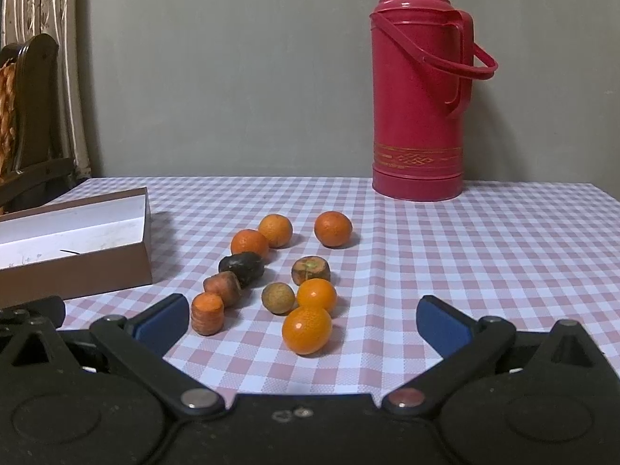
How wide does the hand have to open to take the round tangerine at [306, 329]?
0.033 m
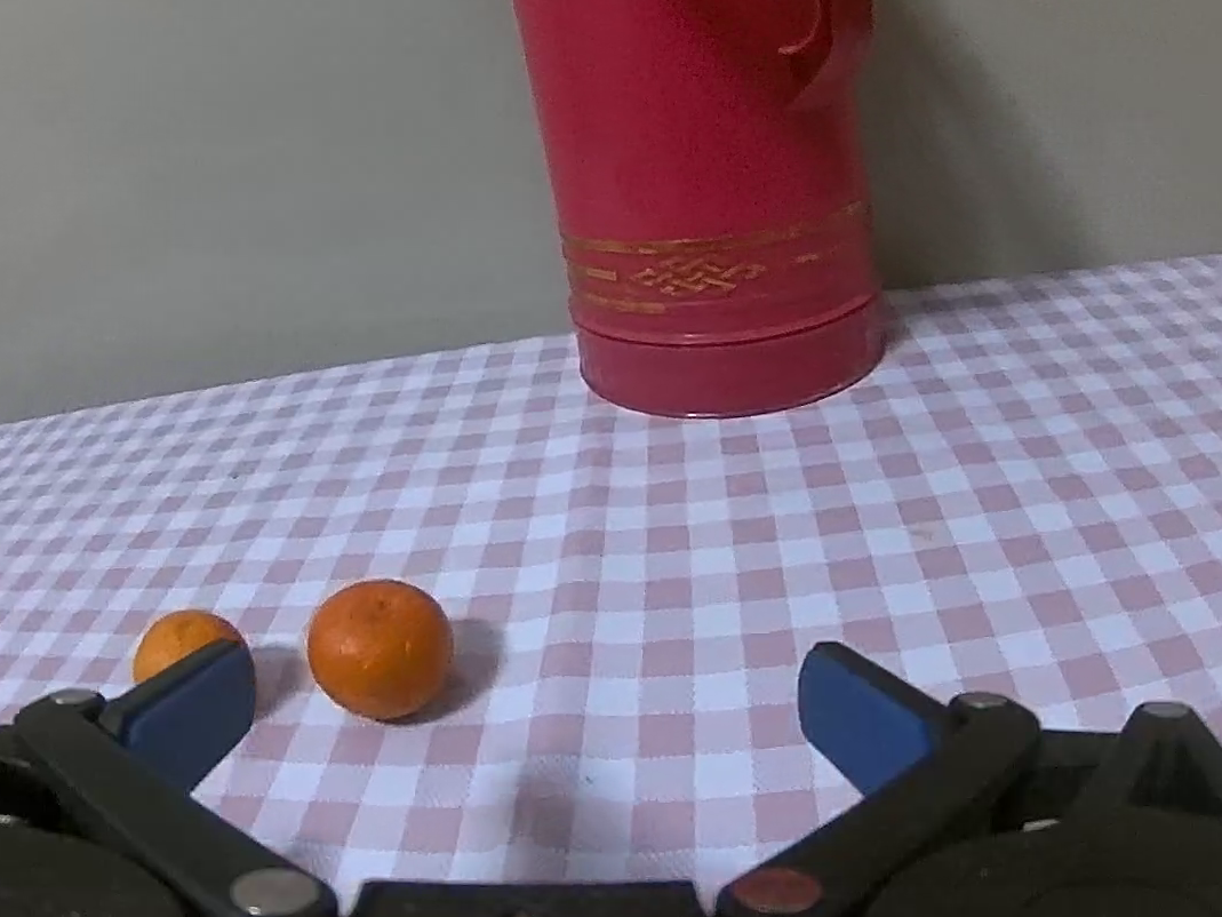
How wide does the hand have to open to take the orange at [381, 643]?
0.041 m
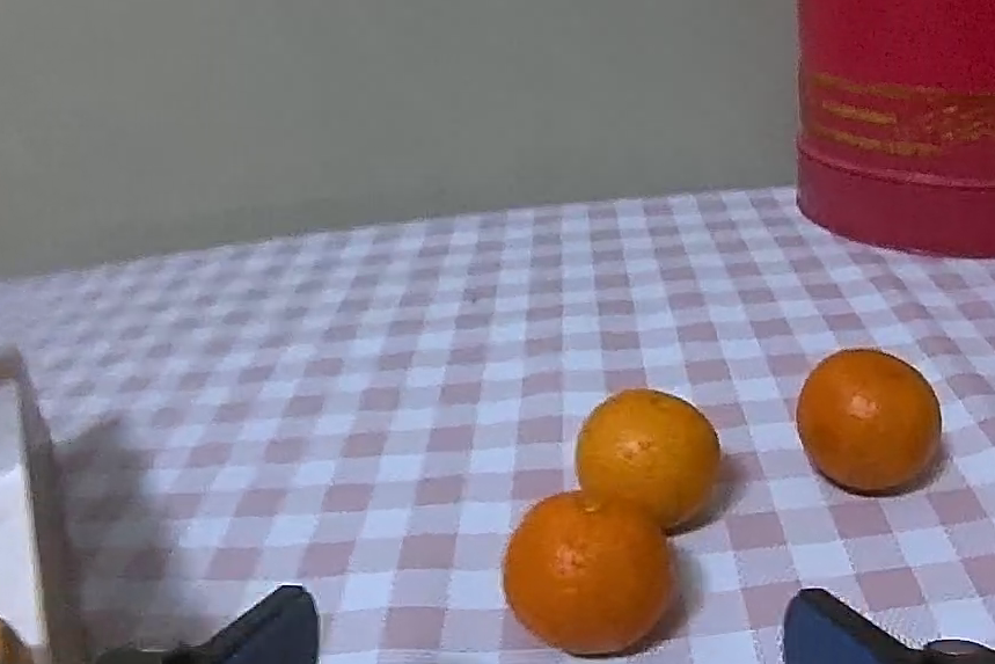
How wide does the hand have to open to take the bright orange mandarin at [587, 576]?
0.038 m
